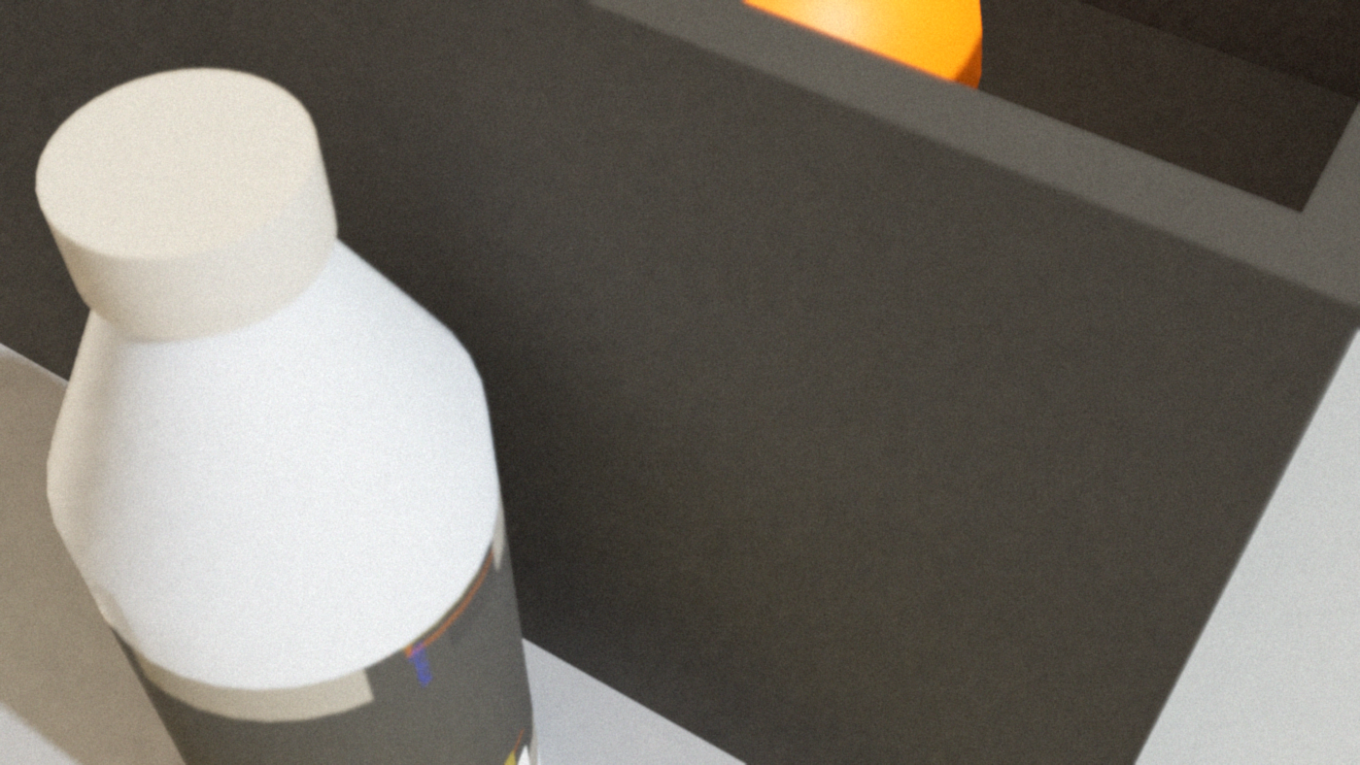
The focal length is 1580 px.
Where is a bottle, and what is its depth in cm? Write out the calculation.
Position in the image: (272, 449)
Edge pixels: (48, 465), (484, 398)
Size in pixels = √((484 - 48)² + (465 - 398)²) = 441 px
Actual size ≈ 5.6 cm
Depth = focal length × actual size / size in pixels = 1580 × 5.6 / 441 = 20.1 cm
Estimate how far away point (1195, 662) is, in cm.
32.0
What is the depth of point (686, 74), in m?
0.182
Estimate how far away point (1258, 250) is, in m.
0.158
